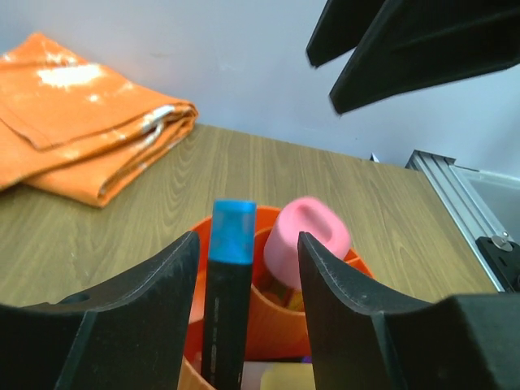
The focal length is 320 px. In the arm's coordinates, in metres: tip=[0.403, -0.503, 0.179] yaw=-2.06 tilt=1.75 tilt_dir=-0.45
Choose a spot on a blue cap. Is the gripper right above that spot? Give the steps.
Blue cap: at (233, 218)
Going straight down, the gripper lands at: (240, 266)
Error right in the image ≈ -0.008 m
Error up in the image ≈ 0.019 m
Image right, in the arm's axes = (cos(yaw), sin(yaw)) = (cos(-2.06), sin(-2.06)) = (-0.470, -0.883)
Image up, in the arm's axes = (-sin(yaw), cos(yaw)) = (0.883, -0.470)
Move = error right · image right + error up · image up = -0.008 · (-0.470, -0.883) + 0.019 · (0.883, -0.470) = (0.021, -0.002) m
Target = tip + move = (0.403, -0.503) + (0.021, -0.002) = (0.424, -0.505) m
Distance to move = √(0.021² + (-0.002)²) = 0.021 m
Lined up (within 0.02 m)? 0.021 ≥ 0.02, so no
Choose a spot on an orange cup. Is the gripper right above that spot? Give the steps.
Orange cup: at (277, 328)
Going straight down, the gripper lands at: (240, 266)
Error right in the image ≈ 0.026 m
Error up in the image ≈ -0.013 m
Image right, in the arm's axes = (cos(yaw), sin(yaw)) = (cos(-2.06), sin(-2.06)) = (-0.470, -0.883)
Image up, in the arm's axes = (-sin(yaw), cos(yaw)) = (0.883, -0.470)
Move = error right · image right + error up · image up = 0.026 · (-0.470, -0.883) + (-0.013) · (0.883, -0.470) = (-0.024, -0.017) m
Target = tip + move = (0.403, -0.503) + (-0.024, -0.017) = (0.379, -0.520) m
Distance to move = √((-0.024)² + (-0.017)²) = 0.029 m
Lined up (within 0.02 m)? 0.029 ≥ 0.02, so no
